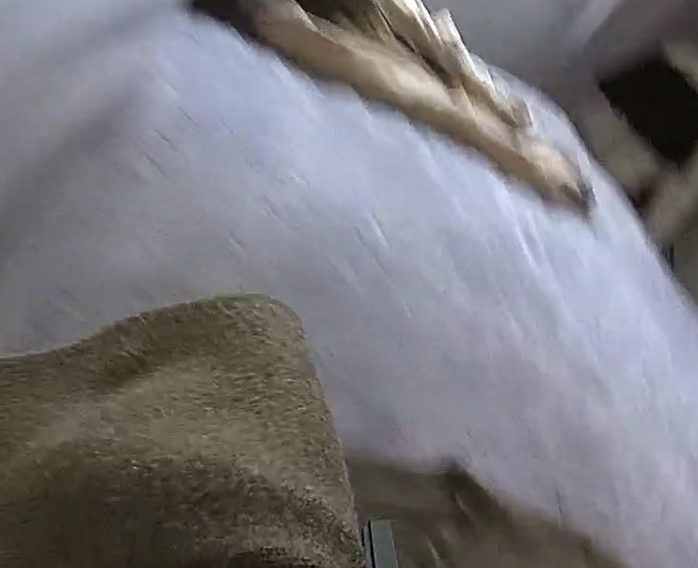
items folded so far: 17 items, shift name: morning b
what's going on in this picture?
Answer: a tilted, motion-blurred close view of a pale surface with fuzzy brown fabric in the lower left and a blurry tan and cream item near the top.
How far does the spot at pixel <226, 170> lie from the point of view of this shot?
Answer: 17.5 inches.
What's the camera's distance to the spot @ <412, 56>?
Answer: Depth: 32.8 inches.
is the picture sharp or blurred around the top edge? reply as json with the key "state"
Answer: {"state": "blurred"}
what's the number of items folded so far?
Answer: 17 items
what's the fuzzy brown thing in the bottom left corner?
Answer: a piece of brown fabric
